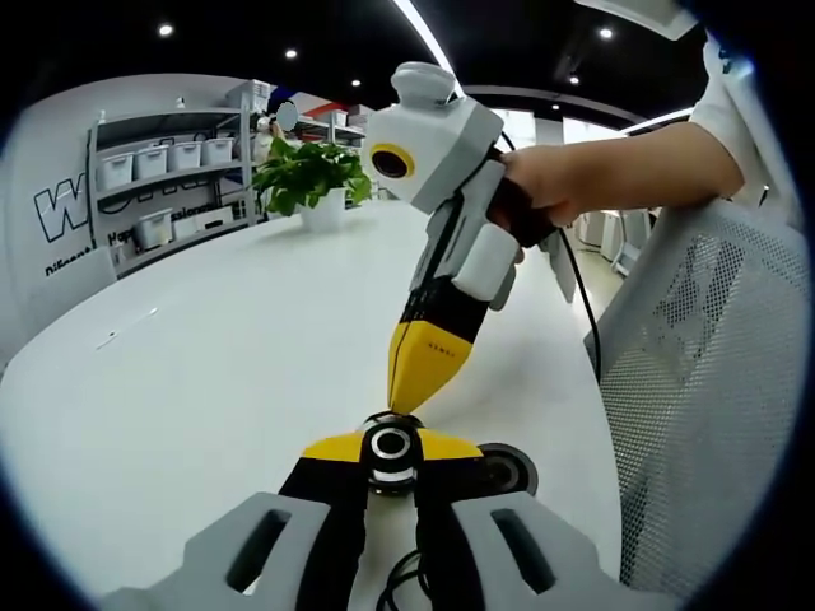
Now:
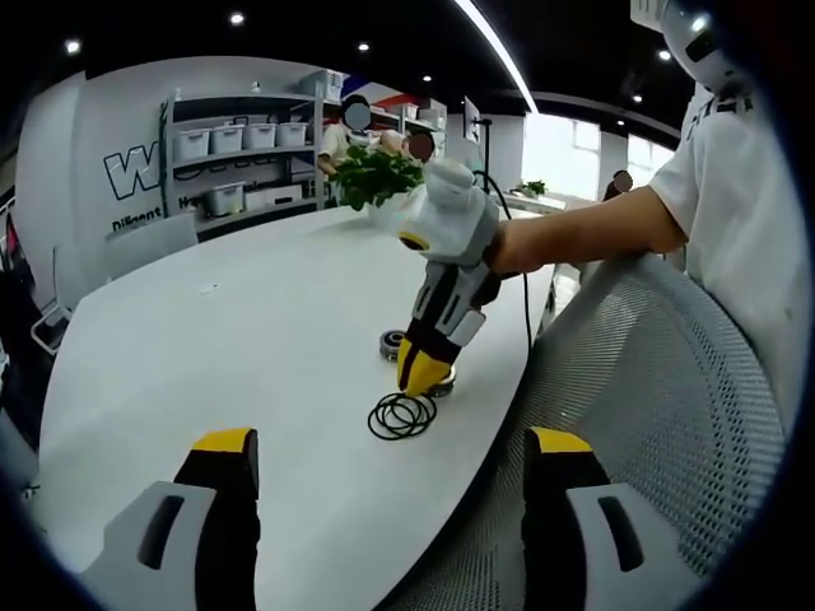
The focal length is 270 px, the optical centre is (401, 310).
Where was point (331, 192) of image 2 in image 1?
[262, 208]
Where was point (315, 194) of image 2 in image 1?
[246, 214]
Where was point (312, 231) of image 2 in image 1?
[242, 245]
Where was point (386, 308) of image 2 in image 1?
[345, 339]
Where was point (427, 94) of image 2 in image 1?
[356, 101]
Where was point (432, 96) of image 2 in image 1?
[361, 101]
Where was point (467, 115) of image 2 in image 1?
hidden
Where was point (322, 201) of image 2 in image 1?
[254, 221]
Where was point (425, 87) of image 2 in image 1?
[354, 92]
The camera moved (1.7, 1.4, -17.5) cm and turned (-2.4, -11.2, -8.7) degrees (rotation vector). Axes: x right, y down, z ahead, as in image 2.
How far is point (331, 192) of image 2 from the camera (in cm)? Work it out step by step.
In image 1: (262, 208)
Lens distortion: too large to triangulate
Depth: about 263.4 cm
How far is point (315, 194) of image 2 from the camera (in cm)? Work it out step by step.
In image 1: (246, 214)
Lens distortion: too large to triangulate
Depth: about 260.2 cm
